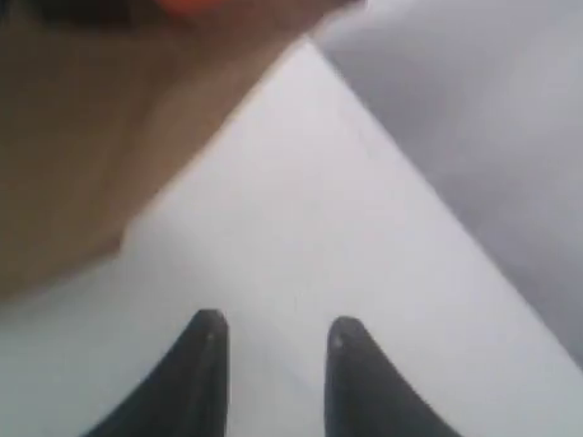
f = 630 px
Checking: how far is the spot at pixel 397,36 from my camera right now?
65.0 cm
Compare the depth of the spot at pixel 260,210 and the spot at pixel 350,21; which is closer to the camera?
the spot at pixel 260,210
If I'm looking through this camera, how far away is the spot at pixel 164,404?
8.4 cm
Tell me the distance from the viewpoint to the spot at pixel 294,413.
44.7 cm
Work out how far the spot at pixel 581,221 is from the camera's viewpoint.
62.5 cm
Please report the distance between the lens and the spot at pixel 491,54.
59.6 cm
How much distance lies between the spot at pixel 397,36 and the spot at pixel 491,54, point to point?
10.1 cm
